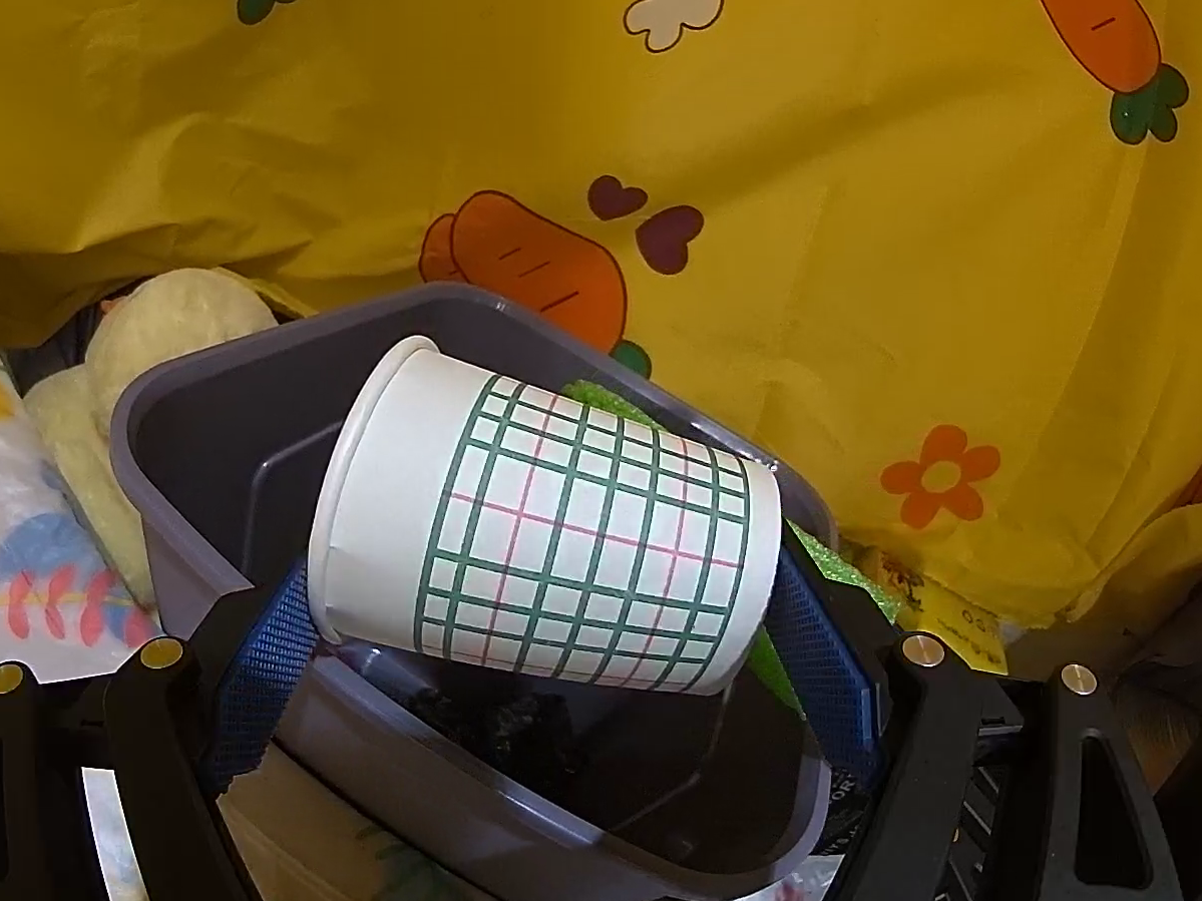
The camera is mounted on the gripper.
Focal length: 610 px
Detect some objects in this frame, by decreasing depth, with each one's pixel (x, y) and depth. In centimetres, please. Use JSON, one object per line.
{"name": "cream plush toy", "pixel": [178, 313], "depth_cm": 28.6}
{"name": "gray plastic bin", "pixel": [222, 452], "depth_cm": 20.6}
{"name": "blue woven fabric", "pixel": [255, 690], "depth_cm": 7.6}
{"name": "blue woven fabric", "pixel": [834, 693], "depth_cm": 7.4}

